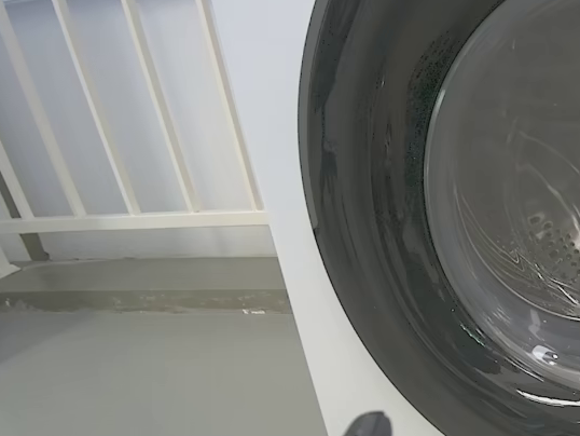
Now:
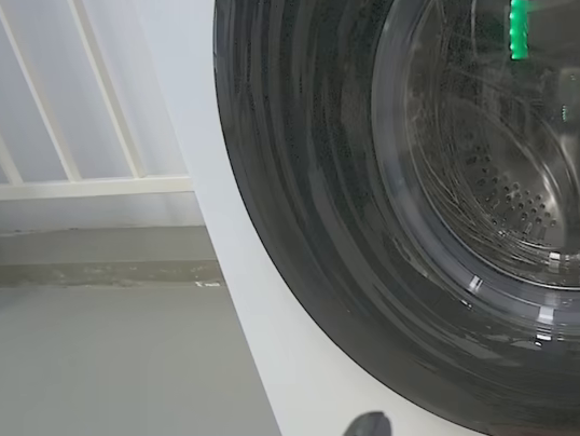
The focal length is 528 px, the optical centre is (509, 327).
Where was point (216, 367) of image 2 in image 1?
[260, 389]
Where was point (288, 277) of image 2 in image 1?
[346, 303]
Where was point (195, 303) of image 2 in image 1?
[245, 330]
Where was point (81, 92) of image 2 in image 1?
[145, 133]
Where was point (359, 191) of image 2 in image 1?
[411, 228]
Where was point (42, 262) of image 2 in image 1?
[101, 289]
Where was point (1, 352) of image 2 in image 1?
[61, 371]
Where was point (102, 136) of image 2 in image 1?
[162, 173]
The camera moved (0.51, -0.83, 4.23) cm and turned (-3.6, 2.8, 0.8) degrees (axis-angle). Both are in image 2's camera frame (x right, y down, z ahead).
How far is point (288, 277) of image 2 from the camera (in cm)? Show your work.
In image 1: (346, 303)
Lens distortion: small
Corrected for the turn = (346, 303) rotated by (3.6, -2.8, -0.8) degrees = (316, 271)
Parallax in x = 316 - 288 = 28 px
Pixels from centre = 316 - 509 = -193 px
Depth = (focal length * move right - pixels from centre * move ahead) / parallax = (528 * 0.51 - (-193) * 4.23) / 28 = (269.28 - (-816.39)) / 28 = 1085.67 / 28 = 38.8 cm
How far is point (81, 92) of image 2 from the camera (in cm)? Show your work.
In image 1: (145, 133)
Lens distortion: too large to triangulate
Depth: about 117.3 cm
